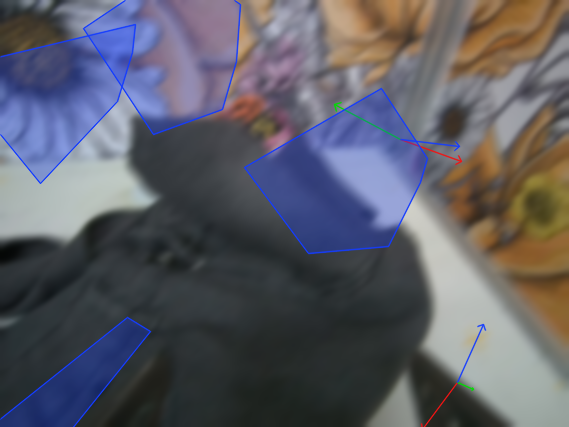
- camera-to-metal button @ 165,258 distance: 0.192 metres
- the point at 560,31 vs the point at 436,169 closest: the point at 560,31
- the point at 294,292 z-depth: 0.162 metres
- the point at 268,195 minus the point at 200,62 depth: -0.210 metres
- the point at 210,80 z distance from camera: 0.380 metres
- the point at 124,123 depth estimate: 0.401 metres
